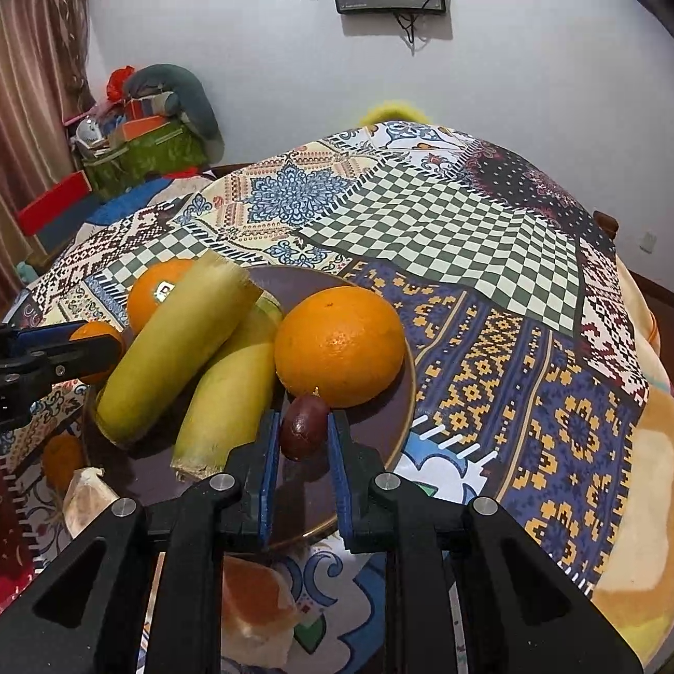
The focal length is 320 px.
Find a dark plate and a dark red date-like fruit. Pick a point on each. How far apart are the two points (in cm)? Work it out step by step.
Dark plate: pixel (405, 415), depth ≈ 13.7 cm
Dark red date-like fruit: pixel (304, 426), depth ≈ 11.5 cm
Offset across the image ≈ 4.6 cm
Depth offset = 13.7 - 11.5 = 2.2 cm
Total distance = √(offset across the image² + depth offset²) = √(4.6² + 2.2²) = 5.1 cm
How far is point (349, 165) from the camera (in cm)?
36.3
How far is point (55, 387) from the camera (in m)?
0.194
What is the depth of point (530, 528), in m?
0.098
